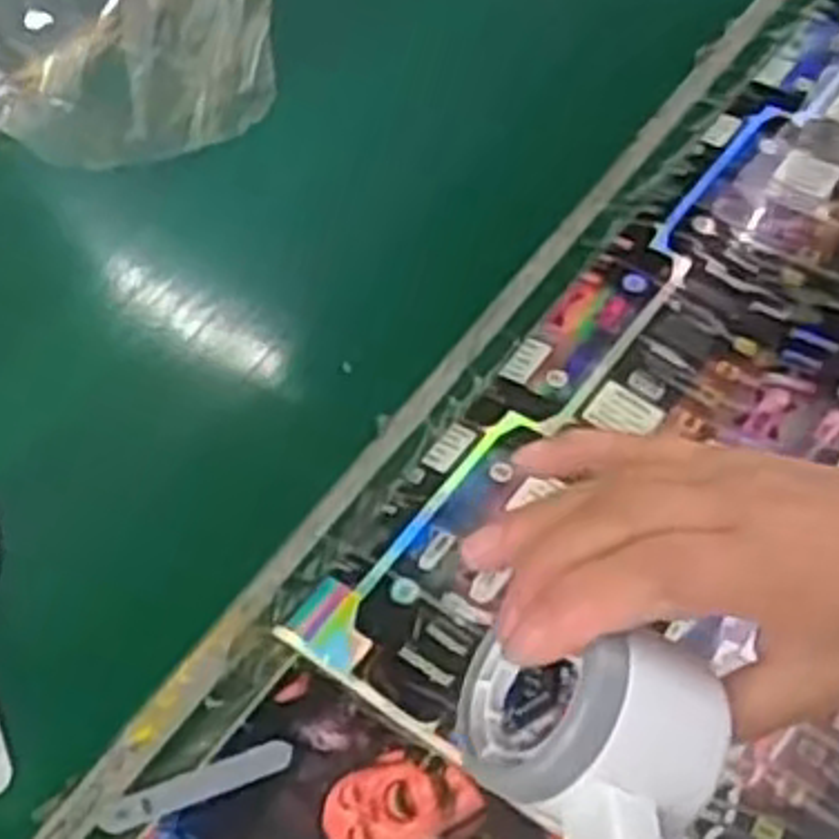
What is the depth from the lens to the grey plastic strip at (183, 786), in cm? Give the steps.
Edges: (97, 825), (292, 748)
True span across the line of sight ≈ 10.3 cm
Span in the image = √((292 − 97)² + (825 − 748)²) = 210 px
Focal length ≈ 1280 px
Distance from the camera = focal length × true span ÷ span in the image = 1280 × 10.3 ÷ 210 = 62.8 cm
